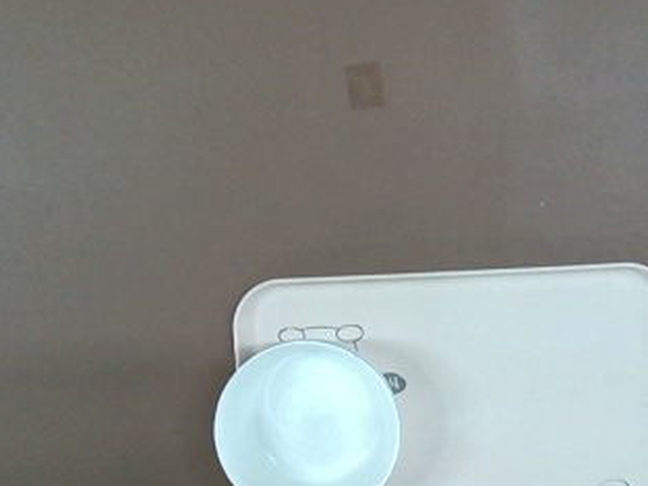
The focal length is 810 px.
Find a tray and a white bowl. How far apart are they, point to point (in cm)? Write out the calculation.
Tray: at (531, 379), depth ≈ 56.5 cm
White bowl: at (305, 431), depth ≈ 55.5 cm
Offset in the image plane ≈ 16.1 cm
Depth offset = 56.5 - 55.5 = 1.0 cm
Total distance = √(offset in the image plane² + depth offset²) = √(16.1² + 1.0²) = 16.1 cm
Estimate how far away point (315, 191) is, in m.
0.553
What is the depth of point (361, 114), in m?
0.547
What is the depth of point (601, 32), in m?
0.539
